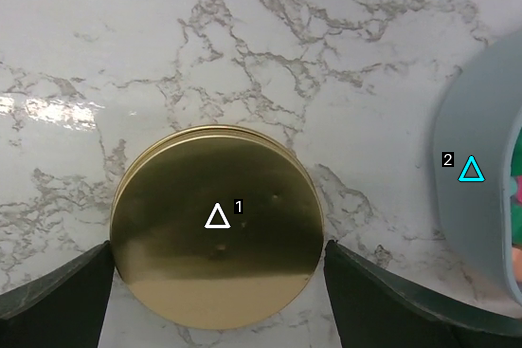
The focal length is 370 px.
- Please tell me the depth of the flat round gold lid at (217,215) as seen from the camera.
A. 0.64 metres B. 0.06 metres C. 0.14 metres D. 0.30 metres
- C. 0.14 metres
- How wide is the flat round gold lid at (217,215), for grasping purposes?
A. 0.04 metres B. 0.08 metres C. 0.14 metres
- B. 0.08 metres
